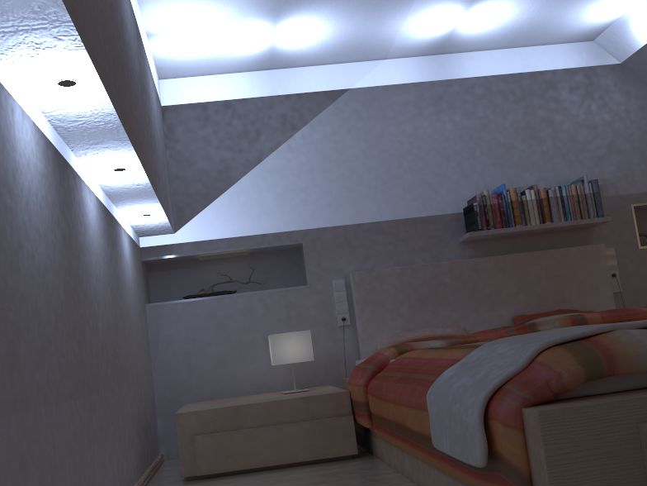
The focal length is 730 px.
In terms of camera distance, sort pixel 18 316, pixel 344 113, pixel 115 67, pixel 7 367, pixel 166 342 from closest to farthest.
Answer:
pixel 7 367 → pixel 18 316 → pixel 115 67 → pixel 166 342 → pixel 344 113

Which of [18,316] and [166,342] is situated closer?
[18,316]

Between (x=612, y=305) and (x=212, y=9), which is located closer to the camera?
(x=212, y=9)

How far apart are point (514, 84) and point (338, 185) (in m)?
1.38

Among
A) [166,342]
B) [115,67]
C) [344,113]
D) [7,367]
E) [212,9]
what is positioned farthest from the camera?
[344,113]

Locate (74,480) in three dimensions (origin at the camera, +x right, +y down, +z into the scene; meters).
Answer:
(-0.74, 0.70, 2.12)

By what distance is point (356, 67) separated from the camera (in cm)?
487

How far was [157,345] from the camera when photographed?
4431mm

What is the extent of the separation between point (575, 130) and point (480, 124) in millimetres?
646

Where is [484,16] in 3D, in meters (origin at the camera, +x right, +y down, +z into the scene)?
(0.96, -1.35, 4.46)

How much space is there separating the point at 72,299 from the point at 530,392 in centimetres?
149

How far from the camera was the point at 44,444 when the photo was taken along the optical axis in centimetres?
184

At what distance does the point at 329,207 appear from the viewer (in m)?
4.70

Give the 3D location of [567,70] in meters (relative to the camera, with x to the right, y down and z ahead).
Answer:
(1.64, -1.16, 5.04)

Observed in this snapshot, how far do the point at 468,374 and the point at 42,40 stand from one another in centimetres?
141

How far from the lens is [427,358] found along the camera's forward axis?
2781 millimetres

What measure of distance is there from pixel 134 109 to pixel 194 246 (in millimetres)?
1745

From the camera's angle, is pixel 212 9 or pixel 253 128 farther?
pixel 253 128

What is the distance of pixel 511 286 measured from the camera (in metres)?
4.65

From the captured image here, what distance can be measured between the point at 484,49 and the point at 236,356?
2.60 metres

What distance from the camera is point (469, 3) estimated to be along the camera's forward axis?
4255 millimetres

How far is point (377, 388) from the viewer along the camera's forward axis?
3.13m

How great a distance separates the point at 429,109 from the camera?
4.88 m
